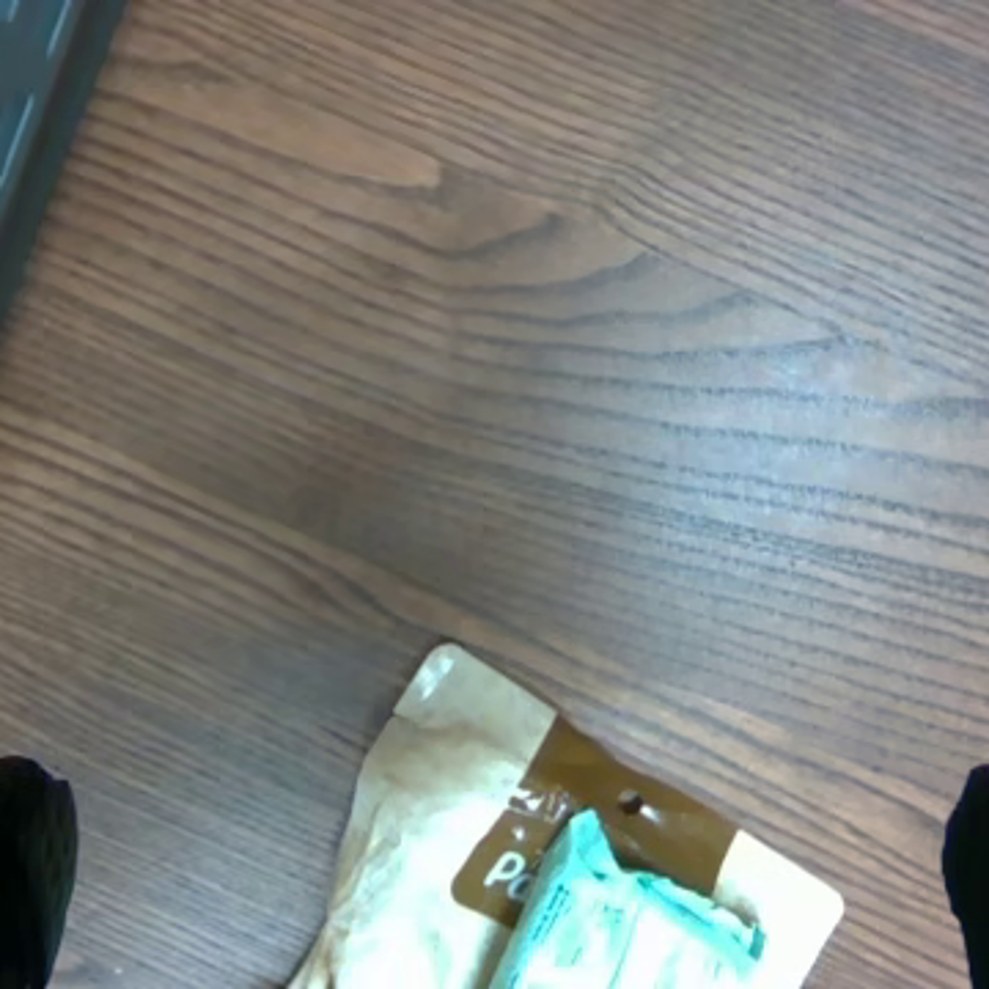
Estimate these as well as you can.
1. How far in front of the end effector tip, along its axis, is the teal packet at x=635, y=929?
Roughly 99 mm ahead of the tips.
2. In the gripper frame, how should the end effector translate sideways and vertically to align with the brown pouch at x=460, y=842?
To center the brown pouch at x=460, y=842 on the tool axis, the gripper moves 9 mm left and 133 mm down.
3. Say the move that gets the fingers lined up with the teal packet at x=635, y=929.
41 mm right and 146 mm down to line up with the teal packet at x=635, y=929.
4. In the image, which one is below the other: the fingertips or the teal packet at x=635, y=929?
In the image, the teal packet at x=635, y=929 is below the fingertips.
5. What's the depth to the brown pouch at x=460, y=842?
Somewhere near 261 mm.
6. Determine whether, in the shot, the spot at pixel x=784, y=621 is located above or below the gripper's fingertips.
The spot at pixel x=784, y=621 appears above the gripper's fingertips in the shot.
